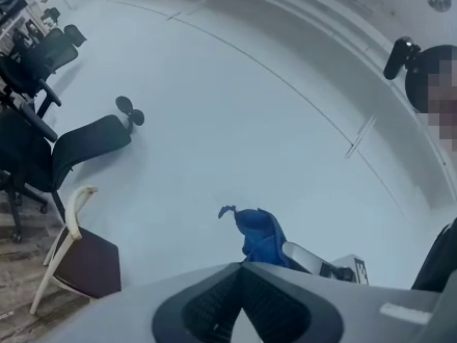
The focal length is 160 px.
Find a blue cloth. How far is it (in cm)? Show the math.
Position in the image: (260, 228)
Edges: (243, 245), (277, 223)
Size in pixels = sqrt((277 - 243)**2 + (245 - 223)**2) = 40 px
Physical size ~ 5.2 cm
Depth = focal length * physical size / size in pixels = 160 * 5.2 / 40 = 20.8 cm
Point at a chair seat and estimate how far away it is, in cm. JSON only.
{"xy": [97, 261], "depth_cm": 59.5}
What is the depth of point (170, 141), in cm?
103.7
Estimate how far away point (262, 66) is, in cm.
118.0
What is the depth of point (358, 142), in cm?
111.7
